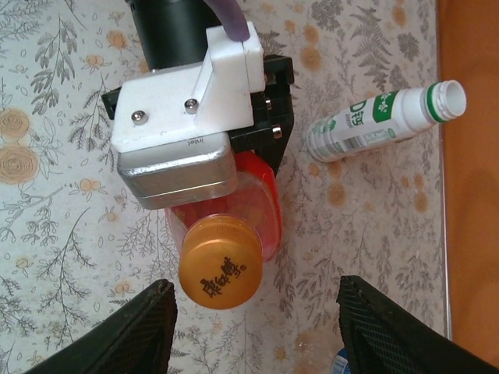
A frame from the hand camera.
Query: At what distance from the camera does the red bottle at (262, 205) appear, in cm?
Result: 14.3
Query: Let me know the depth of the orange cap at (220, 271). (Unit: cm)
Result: 10.4
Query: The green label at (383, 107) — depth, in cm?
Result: 32.7
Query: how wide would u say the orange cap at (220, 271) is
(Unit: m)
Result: 0.028
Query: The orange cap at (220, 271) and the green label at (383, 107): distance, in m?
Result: 0.296
